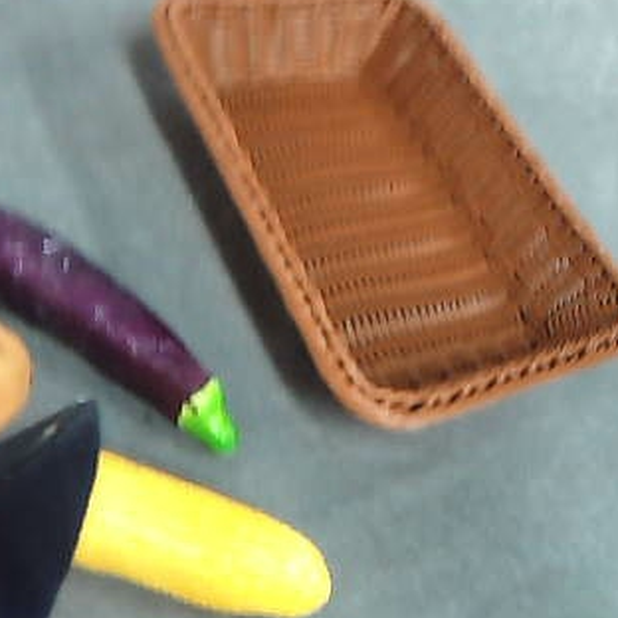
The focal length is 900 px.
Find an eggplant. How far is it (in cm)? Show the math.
Pixel: (72, 304)
Endpoints: (73, 350), (118, 282)
Size in the image = sqrt((118 - 73)**2 + (350 - 282)**2) = 82 px
Physical size ~ 3.6 cm
Distance from the camera = focal length * physical size / size in the image = 900 * 3.6 / 82 = 39.5 cm
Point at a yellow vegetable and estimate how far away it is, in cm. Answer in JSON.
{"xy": [205, 545], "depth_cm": 35.0}
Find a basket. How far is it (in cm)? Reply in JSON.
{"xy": [391, 193], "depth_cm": 56.3}
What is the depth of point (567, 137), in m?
0.669
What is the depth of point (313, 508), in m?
0.419
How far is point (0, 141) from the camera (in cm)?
48.2
